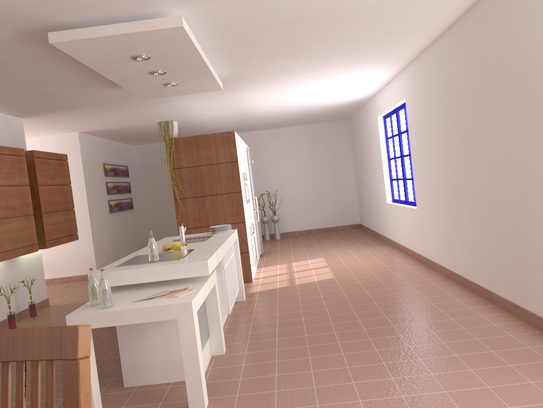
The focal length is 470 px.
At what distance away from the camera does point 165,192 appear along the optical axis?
1092 cm

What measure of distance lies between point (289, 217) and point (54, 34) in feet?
26.6

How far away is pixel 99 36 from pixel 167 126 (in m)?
2.97

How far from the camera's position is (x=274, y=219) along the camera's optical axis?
10.5 metres

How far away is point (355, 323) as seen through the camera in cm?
400

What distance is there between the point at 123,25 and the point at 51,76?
5.57ft

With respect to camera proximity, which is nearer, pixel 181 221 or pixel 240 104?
pixel 181 221

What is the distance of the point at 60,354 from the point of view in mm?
805

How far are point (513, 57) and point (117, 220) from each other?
25.4 feet

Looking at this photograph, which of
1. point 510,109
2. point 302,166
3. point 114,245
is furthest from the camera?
point 302,166

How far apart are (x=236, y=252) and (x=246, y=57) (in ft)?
6.80

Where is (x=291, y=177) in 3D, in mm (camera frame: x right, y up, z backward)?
(471, 618, -10847)

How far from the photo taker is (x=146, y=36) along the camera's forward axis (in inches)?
127

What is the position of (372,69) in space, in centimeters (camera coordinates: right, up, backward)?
(124, 165, -578)

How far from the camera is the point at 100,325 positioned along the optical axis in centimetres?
271

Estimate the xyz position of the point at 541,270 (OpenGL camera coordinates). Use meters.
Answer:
(1.87, -0.46, -3.26)

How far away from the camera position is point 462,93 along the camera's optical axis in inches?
168

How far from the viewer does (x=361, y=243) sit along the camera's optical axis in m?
8.51

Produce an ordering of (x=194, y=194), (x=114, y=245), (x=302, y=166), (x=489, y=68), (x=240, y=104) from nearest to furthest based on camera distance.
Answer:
(x=489, y=68), (x=194, y=194), (x=240, y=104), (x=114, y=245), (x=302, y=166)

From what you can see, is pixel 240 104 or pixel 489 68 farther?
pixel 240 104

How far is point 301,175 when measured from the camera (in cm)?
1085

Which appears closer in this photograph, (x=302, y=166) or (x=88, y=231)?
(x=88, y=231)

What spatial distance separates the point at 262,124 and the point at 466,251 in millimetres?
5994
